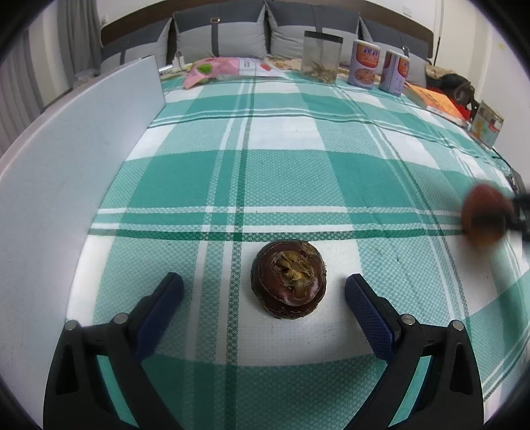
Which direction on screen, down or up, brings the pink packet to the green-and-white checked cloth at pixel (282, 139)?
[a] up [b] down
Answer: [b]
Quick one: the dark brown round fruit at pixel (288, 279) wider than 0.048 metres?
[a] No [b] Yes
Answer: [a]
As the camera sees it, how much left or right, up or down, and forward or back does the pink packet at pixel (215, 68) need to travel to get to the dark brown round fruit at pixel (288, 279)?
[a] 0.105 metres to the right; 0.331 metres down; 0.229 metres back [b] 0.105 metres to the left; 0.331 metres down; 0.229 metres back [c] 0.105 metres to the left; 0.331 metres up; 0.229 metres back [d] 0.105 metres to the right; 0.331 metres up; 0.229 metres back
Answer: [a]
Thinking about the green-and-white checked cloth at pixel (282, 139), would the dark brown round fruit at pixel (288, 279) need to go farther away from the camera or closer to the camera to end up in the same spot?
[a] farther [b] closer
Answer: [a]
